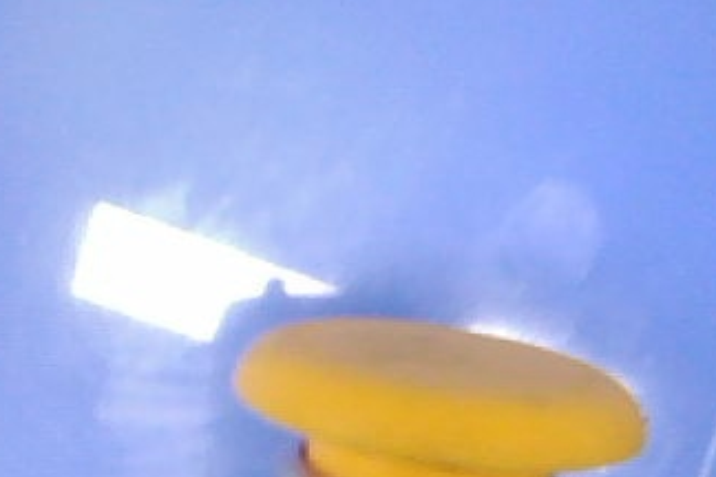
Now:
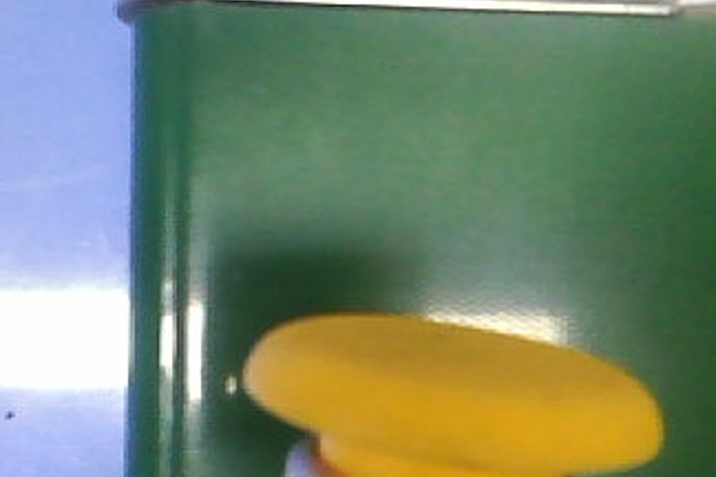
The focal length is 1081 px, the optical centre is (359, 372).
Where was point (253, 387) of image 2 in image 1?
moved
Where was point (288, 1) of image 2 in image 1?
out of view
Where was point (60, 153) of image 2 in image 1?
out of view
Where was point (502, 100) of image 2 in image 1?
out of view
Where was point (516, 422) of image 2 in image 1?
moved
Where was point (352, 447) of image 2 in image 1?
moved
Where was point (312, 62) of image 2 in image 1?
out of view
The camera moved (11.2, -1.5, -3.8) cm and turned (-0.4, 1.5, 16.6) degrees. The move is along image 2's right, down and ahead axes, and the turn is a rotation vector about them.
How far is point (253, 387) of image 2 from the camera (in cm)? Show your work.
Same point in image 1: it moved, so can't triangulate
Depth by eye ≈ 11.2 cm
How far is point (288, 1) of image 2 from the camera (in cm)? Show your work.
Same point in image 1: out of view, so can't triangulate
Depth by eye ≈ 15.6 cm
